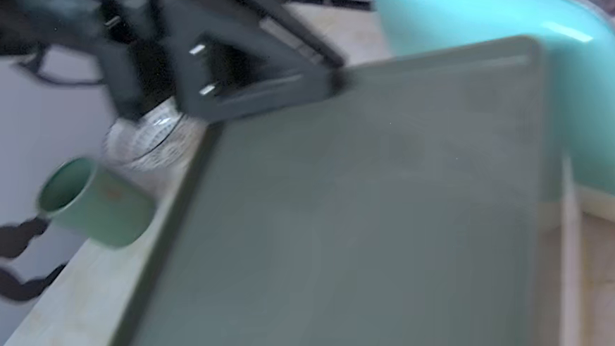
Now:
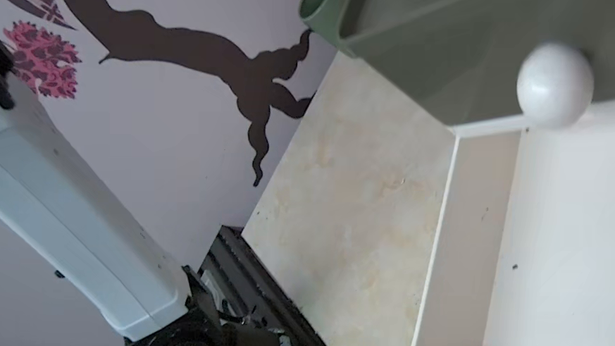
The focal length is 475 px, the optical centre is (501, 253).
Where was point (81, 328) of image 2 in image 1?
out of view
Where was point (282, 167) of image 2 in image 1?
out of view
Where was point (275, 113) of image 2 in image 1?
out of view
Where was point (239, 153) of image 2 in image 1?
out of view
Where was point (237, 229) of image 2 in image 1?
out of view
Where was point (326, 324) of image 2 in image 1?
out of view
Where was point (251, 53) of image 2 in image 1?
out of view
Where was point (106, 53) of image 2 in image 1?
out of view
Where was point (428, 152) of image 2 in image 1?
out of view
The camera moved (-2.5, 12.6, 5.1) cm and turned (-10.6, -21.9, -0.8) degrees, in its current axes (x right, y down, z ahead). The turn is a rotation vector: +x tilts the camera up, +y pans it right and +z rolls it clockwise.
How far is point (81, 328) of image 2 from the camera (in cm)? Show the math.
Same point in image 1: out of view, so can't triangulate
Depth ≈ 66.9 cm
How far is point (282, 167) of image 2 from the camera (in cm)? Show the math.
Same point in image 1: out of view, so can't triangulate
Depth ≈ 70.0 cm
